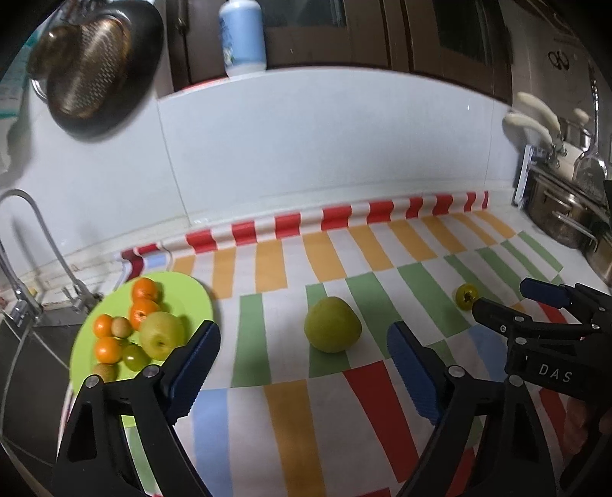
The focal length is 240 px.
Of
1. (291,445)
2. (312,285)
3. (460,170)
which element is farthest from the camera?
(460,170)

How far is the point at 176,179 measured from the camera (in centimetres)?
29.7

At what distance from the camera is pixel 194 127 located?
0.850 ft

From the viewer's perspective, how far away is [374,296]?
252 mm

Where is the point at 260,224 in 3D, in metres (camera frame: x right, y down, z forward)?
(-0.063, -0.052, 0.336)

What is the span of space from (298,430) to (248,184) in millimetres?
311

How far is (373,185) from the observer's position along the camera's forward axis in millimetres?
359

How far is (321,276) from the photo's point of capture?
11.30 inches

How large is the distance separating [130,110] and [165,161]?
4.01 inches

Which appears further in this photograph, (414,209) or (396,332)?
(414,209)

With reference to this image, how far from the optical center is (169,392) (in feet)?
0.199

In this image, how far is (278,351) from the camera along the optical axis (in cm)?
20.9

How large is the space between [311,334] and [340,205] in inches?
8.61

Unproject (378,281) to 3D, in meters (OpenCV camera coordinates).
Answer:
(0.090, 0.026, 0.268)

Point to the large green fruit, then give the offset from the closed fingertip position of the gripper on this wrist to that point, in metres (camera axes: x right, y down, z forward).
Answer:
(333, 324), offset (0.024, 0.016, 0.050)

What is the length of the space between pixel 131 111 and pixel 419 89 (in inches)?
16.97

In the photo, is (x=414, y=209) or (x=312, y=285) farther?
(x=414, y=209)

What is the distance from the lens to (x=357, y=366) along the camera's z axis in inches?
7.41
